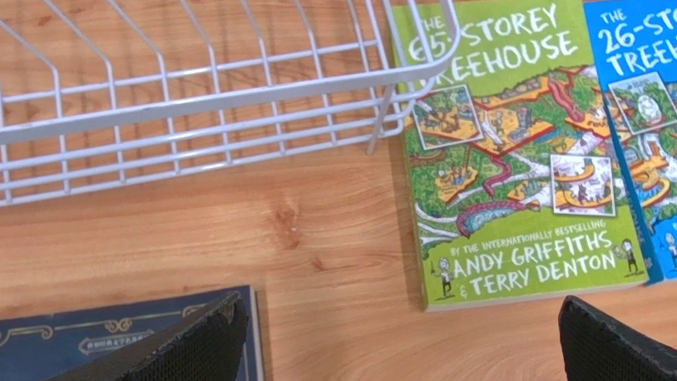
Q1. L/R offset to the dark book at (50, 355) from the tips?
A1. About 18.2 cm left.

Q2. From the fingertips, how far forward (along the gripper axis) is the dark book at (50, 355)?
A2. Close to 4.8 cm.

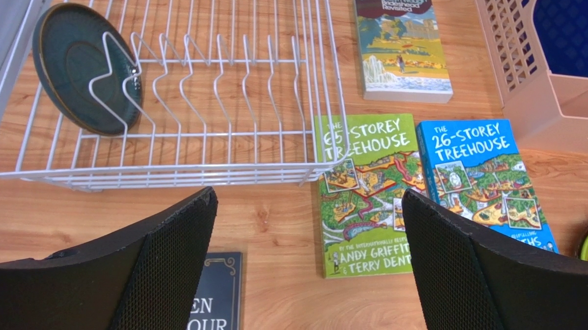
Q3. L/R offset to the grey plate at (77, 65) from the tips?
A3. About 24.6 cm left.

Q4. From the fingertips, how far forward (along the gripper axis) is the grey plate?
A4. Close to 20.3 cm.

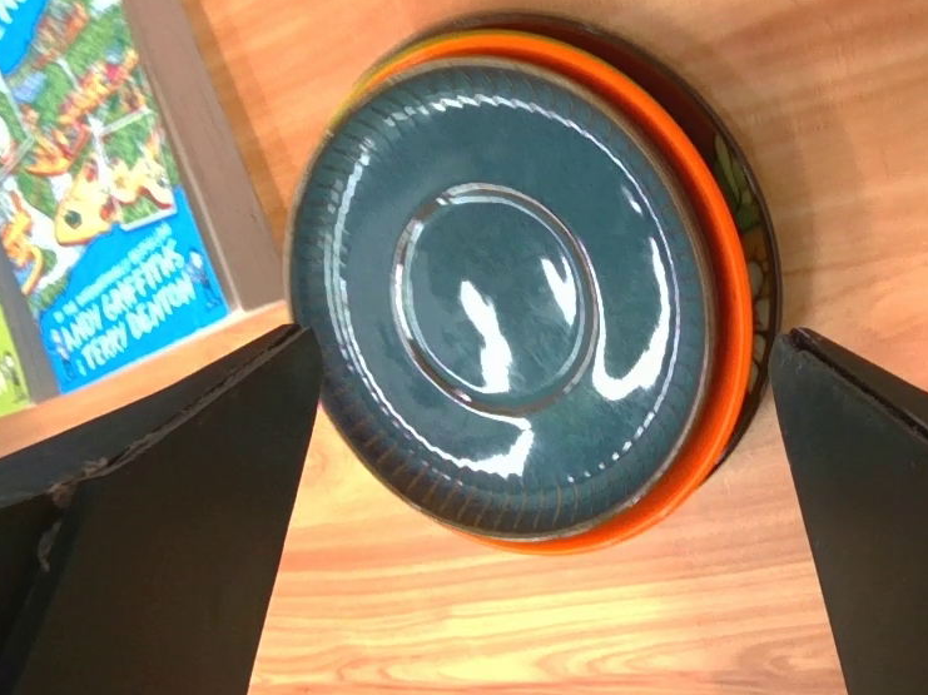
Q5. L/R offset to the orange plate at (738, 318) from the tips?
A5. About 4.9 cm right.

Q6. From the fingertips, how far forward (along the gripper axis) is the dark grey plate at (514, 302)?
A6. Close to 4.5 cm.

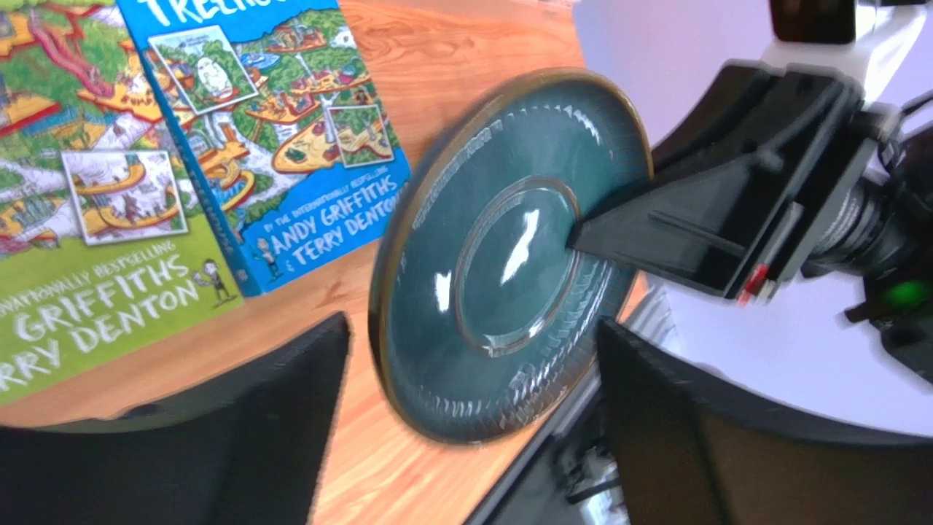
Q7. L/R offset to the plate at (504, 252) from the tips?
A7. About 1.2 cm right.

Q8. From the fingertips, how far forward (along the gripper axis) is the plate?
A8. Close to 3.0 cm.

